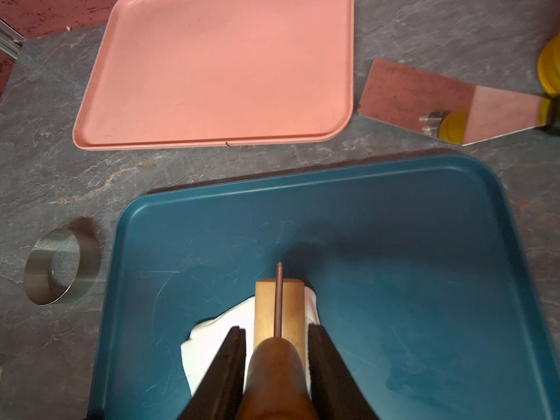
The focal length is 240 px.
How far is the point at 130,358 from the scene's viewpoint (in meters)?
0.238

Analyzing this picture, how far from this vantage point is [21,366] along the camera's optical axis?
0.270 metres

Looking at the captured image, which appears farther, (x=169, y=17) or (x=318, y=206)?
(x=169, y=17)

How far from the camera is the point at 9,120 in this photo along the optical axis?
15.45 inches

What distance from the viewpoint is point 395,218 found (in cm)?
21.5

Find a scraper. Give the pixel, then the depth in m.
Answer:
(415, 97), 0.233 m

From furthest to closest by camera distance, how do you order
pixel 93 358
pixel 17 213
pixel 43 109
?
pixel 43 109 > pixel 17 213 > pixel 93 358

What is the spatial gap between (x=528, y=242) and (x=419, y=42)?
208 millimetres

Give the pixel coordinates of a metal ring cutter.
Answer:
[55,269]

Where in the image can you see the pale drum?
[294,308]

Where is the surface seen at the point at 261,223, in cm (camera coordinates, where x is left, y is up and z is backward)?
(1.9, -1.2, -24.1)

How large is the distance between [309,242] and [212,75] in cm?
24.1

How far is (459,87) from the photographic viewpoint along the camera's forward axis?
0.757ft

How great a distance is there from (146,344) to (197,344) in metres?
0.062

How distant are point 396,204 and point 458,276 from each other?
0.232 feet

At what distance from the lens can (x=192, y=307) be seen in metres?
0.235

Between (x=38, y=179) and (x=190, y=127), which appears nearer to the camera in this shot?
(x=190, y=127)

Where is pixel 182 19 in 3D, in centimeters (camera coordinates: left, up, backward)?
(14.6, 26.7, -34.4)

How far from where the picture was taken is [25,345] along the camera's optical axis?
276mm

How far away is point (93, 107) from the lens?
34.4cm
